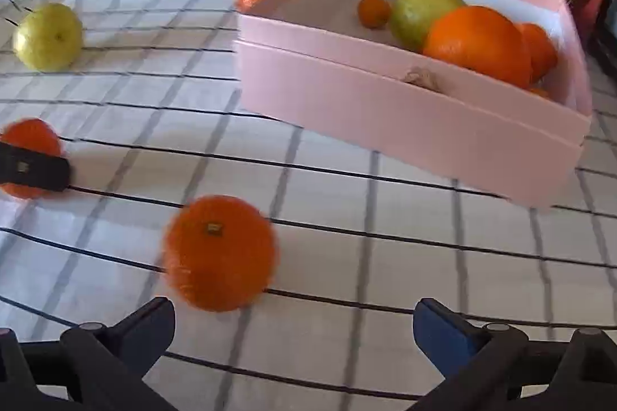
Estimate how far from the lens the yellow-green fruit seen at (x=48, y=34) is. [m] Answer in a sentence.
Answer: From the viewpoint of this photo, the yellow-green fruit seen at (x=48, y=34) is 0.280m away.
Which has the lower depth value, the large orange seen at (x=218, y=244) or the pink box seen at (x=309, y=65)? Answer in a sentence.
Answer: For the large orange seen at (x=218, y=244) versus the pink box seen at (x=309, y=65), closer to the camera is the large orange.
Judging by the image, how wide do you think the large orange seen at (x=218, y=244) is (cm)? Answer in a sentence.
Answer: To grasp the large orange seen at (x=218, y=244), the gripper must open about 4.6cm.
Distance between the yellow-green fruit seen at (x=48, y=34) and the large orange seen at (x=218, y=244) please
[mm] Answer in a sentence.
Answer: From the yellow-green fruit seen at (x=48, y=34) to the large orange seen at (x=218, y=244) it is 256mm.
